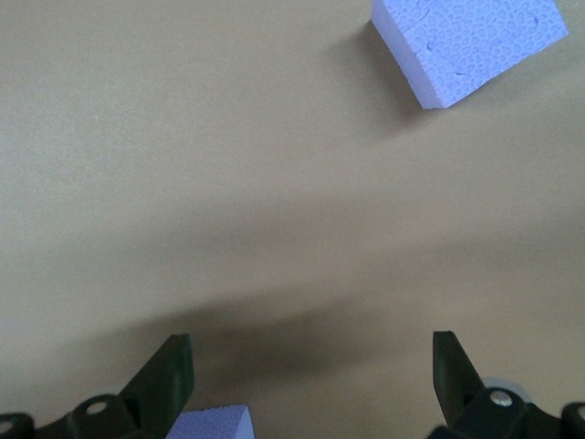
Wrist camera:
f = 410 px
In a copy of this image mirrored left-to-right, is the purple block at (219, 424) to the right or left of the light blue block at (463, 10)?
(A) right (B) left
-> (A)
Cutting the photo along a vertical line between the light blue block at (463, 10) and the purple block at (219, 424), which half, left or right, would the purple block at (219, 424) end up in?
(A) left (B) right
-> (A)
